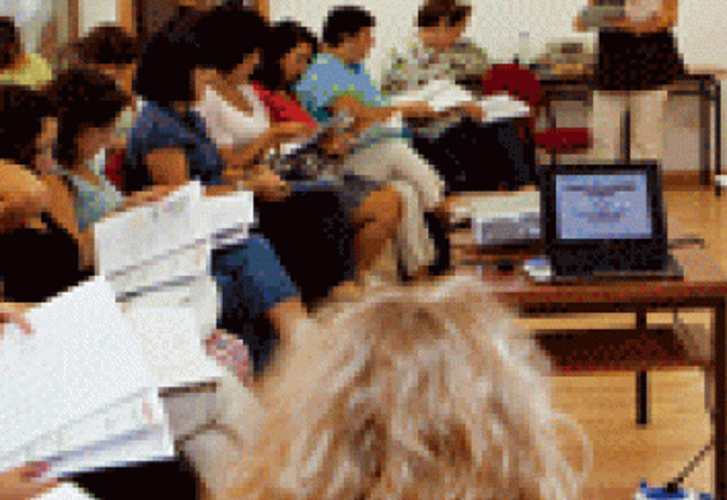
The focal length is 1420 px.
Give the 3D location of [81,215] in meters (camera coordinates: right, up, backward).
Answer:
(-0.74, 0.09, -3.74)

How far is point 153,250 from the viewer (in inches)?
122

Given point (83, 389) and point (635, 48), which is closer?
point (83, 389)

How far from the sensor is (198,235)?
3143mm

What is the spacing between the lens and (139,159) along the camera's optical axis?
436 cm

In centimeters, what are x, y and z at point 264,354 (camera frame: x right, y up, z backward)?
(-28, -30, -408)

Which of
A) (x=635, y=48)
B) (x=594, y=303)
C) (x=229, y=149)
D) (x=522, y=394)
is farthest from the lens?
(x=635, y=48)

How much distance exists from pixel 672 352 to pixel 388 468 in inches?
90.5

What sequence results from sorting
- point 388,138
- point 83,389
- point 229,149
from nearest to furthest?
1. point 83,389
2. point 229,149
3. point 388,138

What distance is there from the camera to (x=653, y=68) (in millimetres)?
7625

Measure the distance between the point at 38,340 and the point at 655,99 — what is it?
591 cm

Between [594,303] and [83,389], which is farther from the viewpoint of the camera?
[594,303]

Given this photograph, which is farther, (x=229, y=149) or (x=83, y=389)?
(x=229, y=149)

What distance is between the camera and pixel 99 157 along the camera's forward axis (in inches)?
195

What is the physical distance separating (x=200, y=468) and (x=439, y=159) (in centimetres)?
439

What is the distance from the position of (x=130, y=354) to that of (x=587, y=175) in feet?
4.27

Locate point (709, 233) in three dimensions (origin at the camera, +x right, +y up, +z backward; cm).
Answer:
(185, 9, -751)

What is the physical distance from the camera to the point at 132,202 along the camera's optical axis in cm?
371

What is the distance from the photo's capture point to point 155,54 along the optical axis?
167 inches

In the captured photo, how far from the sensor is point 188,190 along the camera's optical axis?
3238 mm

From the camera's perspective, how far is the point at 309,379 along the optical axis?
3.34ft

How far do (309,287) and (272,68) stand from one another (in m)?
1.29

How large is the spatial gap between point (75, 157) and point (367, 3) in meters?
5.79
